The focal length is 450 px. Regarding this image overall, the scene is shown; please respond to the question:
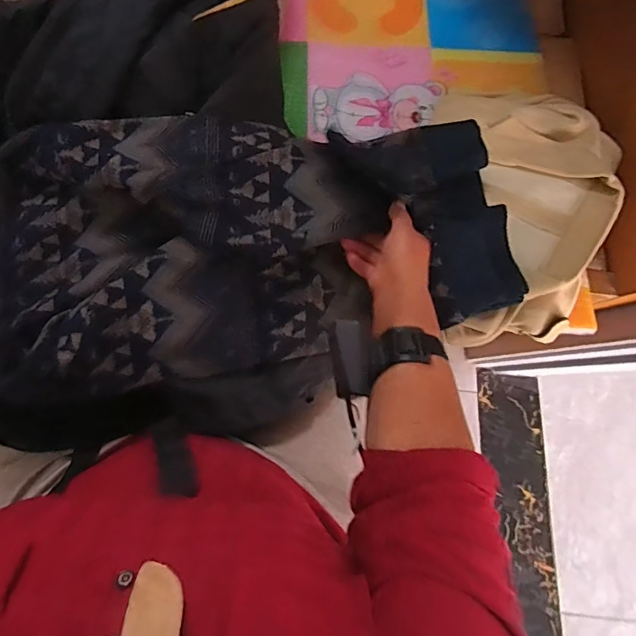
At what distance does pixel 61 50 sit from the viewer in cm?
46.7

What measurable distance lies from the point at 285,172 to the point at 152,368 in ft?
0.90

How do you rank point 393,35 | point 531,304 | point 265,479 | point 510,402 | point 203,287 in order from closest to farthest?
point 265,479 < point 203,287 < point 531,304 < point 393,35 < point 510,402

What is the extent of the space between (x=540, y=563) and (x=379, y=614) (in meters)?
1.05

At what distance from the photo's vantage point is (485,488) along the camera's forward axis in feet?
1.19

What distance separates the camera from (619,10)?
684 mm

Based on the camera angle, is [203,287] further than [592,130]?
No

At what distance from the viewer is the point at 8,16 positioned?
46.9cm

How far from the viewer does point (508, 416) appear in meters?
1.20

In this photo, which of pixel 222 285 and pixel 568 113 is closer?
pixel 222 285

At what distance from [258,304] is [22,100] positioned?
0.39 m

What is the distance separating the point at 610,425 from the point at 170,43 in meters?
1.28

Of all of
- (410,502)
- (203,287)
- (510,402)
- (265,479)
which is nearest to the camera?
(410,502)

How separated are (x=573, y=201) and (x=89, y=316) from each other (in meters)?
0.61

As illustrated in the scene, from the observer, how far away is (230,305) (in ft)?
1.68

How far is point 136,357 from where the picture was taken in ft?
1.55

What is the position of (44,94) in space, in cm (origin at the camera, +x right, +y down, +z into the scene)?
(-34.0, -27.7, 47.3)

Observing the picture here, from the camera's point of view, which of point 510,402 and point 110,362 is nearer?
point 110,362

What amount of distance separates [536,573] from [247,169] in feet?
3.59

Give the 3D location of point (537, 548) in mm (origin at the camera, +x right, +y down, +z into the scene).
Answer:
(449, 476, 1171)

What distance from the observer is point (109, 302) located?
454 millimetres

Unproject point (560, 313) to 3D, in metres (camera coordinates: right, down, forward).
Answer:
(0.292, -0.016, 0.629)

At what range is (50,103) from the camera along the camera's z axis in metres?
0.47
